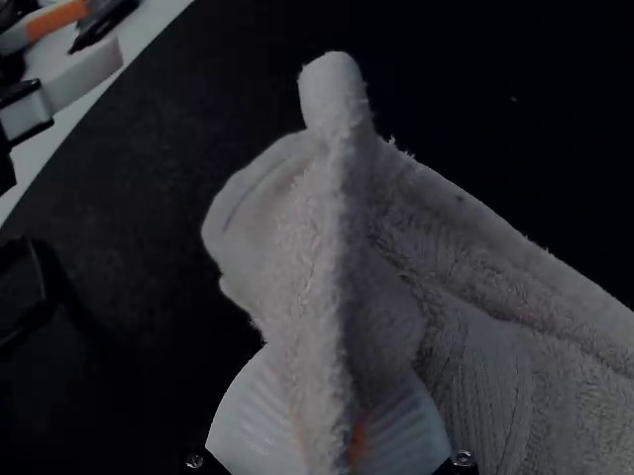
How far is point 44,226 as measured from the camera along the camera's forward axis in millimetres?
407

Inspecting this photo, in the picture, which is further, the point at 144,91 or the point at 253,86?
the point at 144,91

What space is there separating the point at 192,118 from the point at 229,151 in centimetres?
5.6

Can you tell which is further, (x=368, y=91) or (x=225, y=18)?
(x=225, y=18)

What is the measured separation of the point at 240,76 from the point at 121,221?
0.13m

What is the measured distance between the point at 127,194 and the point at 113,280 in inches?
2.53

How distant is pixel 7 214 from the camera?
1.525 feet

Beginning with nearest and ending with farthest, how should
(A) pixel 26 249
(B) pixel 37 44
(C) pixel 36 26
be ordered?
(C) pixel 36 26 < (A) pixel 26 249 < (B) pixel 37 44

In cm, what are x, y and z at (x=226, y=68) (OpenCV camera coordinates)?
(-6.8, -12.4, 35.8)

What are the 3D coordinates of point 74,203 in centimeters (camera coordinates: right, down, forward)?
(-19.7, -3.5, 39.2)

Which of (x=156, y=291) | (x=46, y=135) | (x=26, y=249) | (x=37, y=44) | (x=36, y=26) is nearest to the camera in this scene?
(x=36, y=26)

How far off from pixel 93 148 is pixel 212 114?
0.14 metres

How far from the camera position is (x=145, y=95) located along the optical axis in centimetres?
40.1

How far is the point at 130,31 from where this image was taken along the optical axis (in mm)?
493

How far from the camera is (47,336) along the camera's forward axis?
347mm

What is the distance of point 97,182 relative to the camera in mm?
385

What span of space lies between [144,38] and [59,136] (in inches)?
4.92

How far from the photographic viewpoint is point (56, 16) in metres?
0.25

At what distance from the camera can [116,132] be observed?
0.40 meters

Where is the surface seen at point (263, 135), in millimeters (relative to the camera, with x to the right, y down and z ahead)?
(-35, -65, 310)

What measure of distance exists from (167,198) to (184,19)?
195 mm

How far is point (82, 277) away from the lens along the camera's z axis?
348 mm
